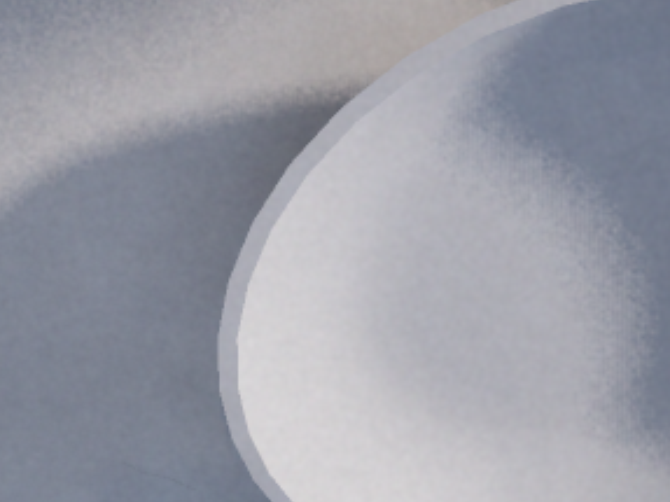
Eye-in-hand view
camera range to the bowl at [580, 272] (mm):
177
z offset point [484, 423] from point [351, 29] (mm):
41
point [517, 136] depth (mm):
162
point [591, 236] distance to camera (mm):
174
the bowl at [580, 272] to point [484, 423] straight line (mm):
35
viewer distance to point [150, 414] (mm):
186
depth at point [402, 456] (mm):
189
